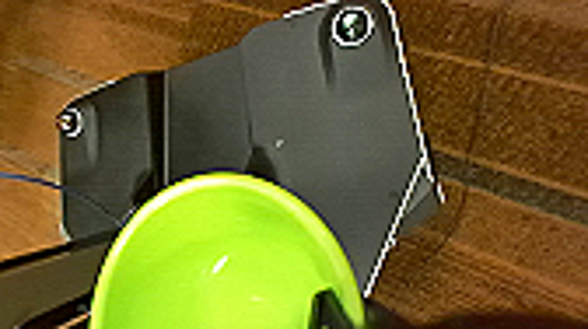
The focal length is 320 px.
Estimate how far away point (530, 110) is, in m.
0.60
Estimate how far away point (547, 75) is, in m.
0.59
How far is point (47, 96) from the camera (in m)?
1.01
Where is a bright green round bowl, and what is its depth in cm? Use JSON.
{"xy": [225, 257], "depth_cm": 17.0}
